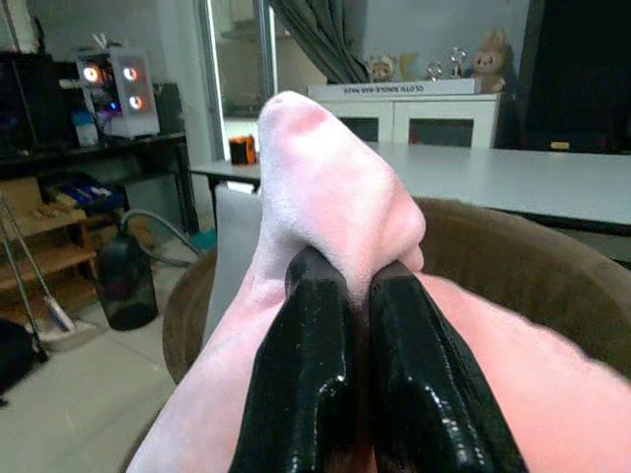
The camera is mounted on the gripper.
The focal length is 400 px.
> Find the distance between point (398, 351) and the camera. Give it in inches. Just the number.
2.5
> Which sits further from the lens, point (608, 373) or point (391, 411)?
point (608, 373)
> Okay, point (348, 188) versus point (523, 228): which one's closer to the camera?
point (348, 188)
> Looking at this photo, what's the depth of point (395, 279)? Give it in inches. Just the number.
3.0
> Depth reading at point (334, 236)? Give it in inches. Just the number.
3.4
